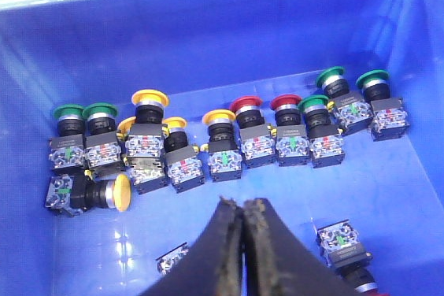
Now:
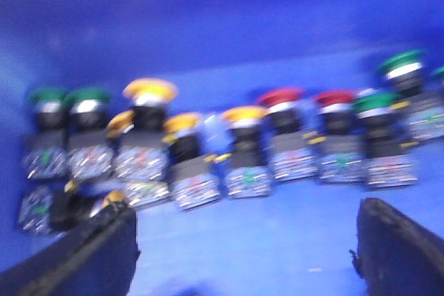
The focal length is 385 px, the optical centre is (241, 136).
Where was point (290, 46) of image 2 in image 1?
[250, 69]
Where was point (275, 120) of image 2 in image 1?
[243, 117]
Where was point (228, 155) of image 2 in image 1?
[209, 143]
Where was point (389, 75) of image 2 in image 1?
[322, 86]
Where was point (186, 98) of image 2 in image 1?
[176, 111]
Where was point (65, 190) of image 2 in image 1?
[83, 176]
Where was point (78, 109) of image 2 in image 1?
[93, 116]
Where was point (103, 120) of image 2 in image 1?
[112, 126]
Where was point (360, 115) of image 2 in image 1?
[303, 111]
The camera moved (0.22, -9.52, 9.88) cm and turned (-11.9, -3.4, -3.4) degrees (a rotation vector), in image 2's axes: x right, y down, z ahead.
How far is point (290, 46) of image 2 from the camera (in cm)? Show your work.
Same point in image 1: (250, 69)
Lens distortion: small
Without the rotation = (250, 69) rotated by (11.9, 3.4, 3.4) degrees = (281, -17)
Parallax in y = -17 - 46 = -63 px
Pixels from centre = -17 - 136 = -153 px
Depth = (focal length * move down - pixels from centre * move ahead) / parallax = (385 * (-9.52) - (-153) * 9.88) / (-63) = (-3665.2 - (-1511.64)) / (-63) = -2153.56 / (-63) = 34.2 cm
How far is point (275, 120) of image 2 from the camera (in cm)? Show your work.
Same point in image 1: (243, 117)
Lens distortion: small
Without the rotation = (243, 117) rotated by (11.9, 3.4, 3.4) degrees = (270, 36)
Parallax in y = 36 - 120 = -84 px
Pixels from centre = 36 - 136 = -100 px
Depth = (focal length * move down - pixels from centre * move ahead) / parallax = (385 * (-9.52) - (-100) * 9.88) / (-84) = (-3665.2 - (-988)) / (-84) = -2677.2 / (-84) = 31.9 cm
